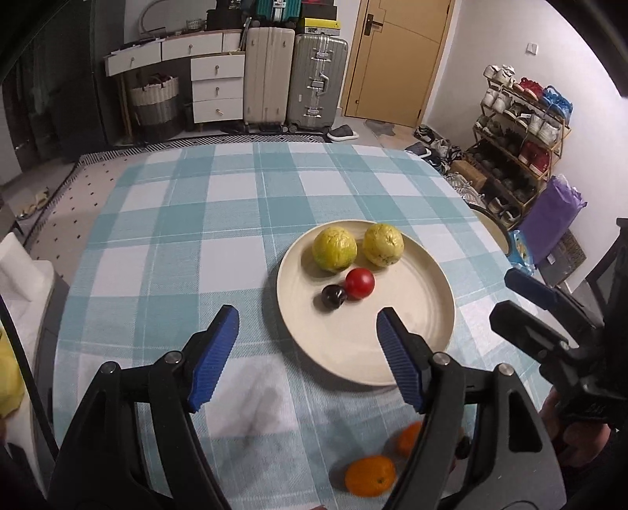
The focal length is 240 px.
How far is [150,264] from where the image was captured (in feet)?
0.803

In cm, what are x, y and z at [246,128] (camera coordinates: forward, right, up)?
(148.4, -41.9, 80.2)

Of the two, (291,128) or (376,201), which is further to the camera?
(291,128)

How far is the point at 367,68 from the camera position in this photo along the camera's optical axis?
1.680 metres

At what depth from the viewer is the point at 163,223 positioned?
0.289 meters

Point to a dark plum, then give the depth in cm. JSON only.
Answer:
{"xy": [333, 297], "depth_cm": 22.8}

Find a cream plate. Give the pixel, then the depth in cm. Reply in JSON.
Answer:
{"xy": [428, 307], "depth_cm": 25.1}

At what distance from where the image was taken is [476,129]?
127.1 cm

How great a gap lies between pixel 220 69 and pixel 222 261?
4.850 feet

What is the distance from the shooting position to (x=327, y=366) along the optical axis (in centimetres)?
18.1

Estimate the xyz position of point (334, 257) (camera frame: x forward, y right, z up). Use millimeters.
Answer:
(237, 26, -11)

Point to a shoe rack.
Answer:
[522, 130]

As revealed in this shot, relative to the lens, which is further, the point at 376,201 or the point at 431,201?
the point at 431,201

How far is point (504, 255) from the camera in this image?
0.345 meters

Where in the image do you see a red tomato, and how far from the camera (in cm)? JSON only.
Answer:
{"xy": [359, 284], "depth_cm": 23.6}

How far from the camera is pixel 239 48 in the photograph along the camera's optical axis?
108.6cm

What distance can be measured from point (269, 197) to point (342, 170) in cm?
16.3

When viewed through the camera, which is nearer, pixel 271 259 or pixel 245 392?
pixel 245 392

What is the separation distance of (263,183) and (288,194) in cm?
4.8

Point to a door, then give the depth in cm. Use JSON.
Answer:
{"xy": [392, 59], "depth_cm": 161.0}

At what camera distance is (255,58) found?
112.5 centimetres
